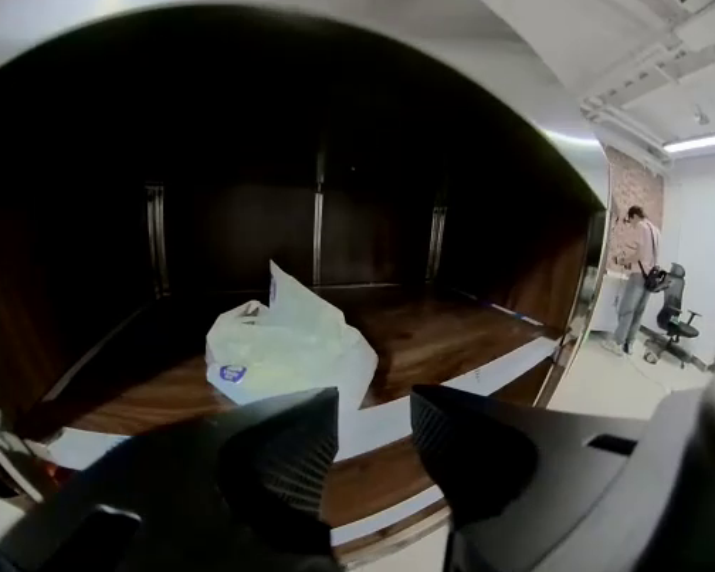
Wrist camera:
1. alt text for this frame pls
A black two-jaw gripper faces a dark wood compartment with a crumpled whitish plastic bag inside.
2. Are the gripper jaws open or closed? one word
Open
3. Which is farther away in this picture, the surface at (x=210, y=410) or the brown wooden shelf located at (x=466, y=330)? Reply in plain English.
the brown wooden shelf located at (x=466, y=330)
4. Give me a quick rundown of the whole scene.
Wrist view with black gripper jaws in front of a dark brown wooden compartment, where a pale plastic bag with a small blue-purple logo sits on the wood surface. White strips run along the front edges. Off to the right is a bright room with a person standing near a black office chair by a brick-patterned wall.
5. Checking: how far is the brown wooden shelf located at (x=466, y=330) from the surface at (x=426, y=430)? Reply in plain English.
That's roughly 0.268 meters.
